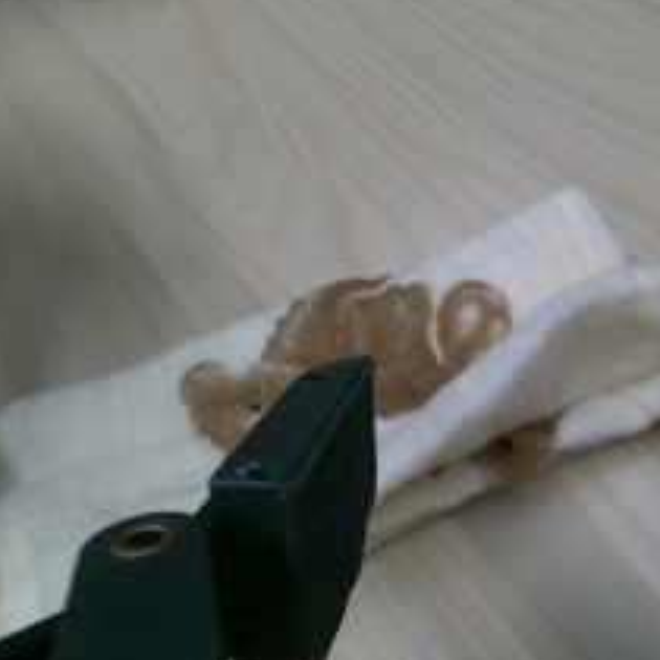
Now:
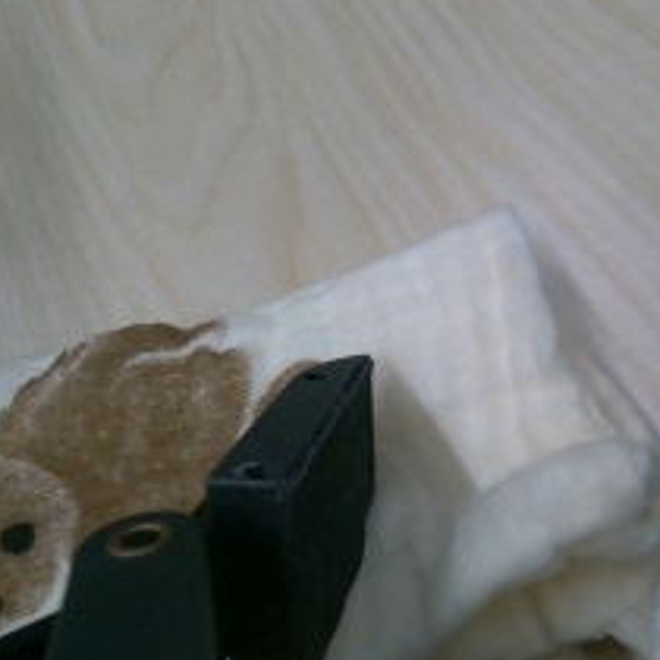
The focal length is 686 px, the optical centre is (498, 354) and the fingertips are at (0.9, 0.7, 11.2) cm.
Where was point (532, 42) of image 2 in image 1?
[488, 101]
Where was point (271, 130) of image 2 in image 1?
[315, 172]
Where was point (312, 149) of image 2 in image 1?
[347, 180]
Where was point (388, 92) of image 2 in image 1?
[393, 141]
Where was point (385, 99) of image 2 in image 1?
[392, 145]
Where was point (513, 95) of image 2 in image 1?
[481, 134]
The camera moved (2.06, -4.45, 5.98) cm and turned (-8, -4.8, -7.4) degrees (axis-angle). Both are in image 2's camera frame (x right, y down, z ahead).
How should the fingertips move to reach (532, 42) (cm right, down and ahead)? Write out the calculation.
Match in image 1: (488, 101)
Lens distortion: small
Without the rotation = (488, 101) rotated by (8, 4.8, 7.4) degrees = (588, -11)
Parallax in x = 588 - 532 = 56 px
Pixels from centre = 588 - 498 = 90 px
Depth = (focal length × move right - pixels from centre × move ahead) / parallax = (686 × 2.06 - 90 × 5.98) / 56 = (1413.16 - 538.2) / 56 = 874.96 / 56 = 15.6 cm
Right of the camera = (x - centre x) × depth / focal length = (532 - 498) × 15.6 / 686 = 0.8 cm
Down from the camera = (y - centre y) × depth / focal length = (42 - 354) × 15.6 / 686 = -7.1 cm
Offset = (right, down, depth) - fingertips = (0.8, -7.1, 15.6) - (0.9, 0.7, 11.2) = (-0.1, -7.8, 4.4) cm
Between the fingers? no
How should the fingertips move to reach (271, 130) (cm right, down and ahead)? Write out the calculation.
Match in image 1: (315, 172)
Lens distortion: small
Without the rotation = (315, 172) rotated by (8, 4.8, 7.4) degrees = (400, 50)
Parallax in x = 400 - 271 = 129 px
Pixels from centre = 400 - 498 = -98 px
Depth = (focal length × move right - pixels from centre × move ahead) / parallax = (686 × 2.06 - (-98) × 5.98) / 129 = (1413.16 - (-586.04)) / 129 = 1999.2 / 129 = 15.5 cm
Right of the camera = (x - centre x) × depth / focal length = (271 - 498) × 15.5 / 686 = -5.1 cm
Down from the camera = (y - centre y) × depth / focal length = (130 - 354) × 15.5 / 686 = -5.1 cm
Offset = (right, down, depth) - fingertips = (-5.1, -5.1, 15.5) - (0.9, 0.7, 11.2) = (-6.0, -5.8, 4.3) cm
Between the fingers? no
